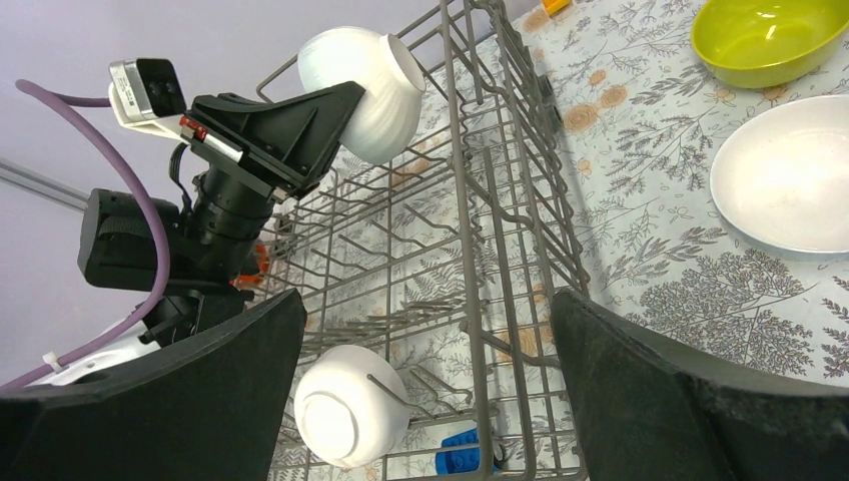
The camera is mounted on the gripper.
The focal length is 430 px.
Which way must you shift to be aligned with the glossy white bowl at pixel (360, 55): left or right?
left
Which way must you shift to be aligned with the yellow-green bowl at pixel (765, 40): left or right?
right
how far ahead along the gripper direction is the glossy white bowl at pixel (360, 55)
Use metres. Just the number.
0.231
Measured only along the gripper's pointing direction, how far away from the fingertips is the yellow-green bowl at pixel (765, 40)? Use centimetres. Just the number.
31.5
